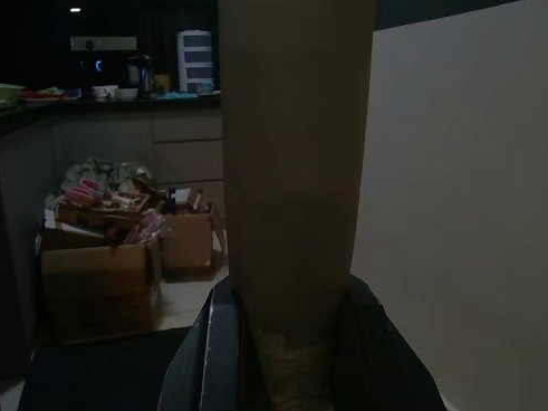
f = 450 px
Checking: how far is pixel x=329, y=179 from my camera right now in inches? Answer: 2.9
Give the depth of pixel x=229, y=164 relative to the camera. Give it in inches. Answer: 3.1
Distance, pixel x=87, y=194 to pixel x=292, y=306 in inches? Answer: 58.0
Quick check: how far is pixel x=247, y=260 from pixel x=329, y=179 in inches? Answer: 0.8
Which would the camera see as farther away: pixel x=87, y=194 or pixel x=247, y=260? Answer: pixel x=87, y=194
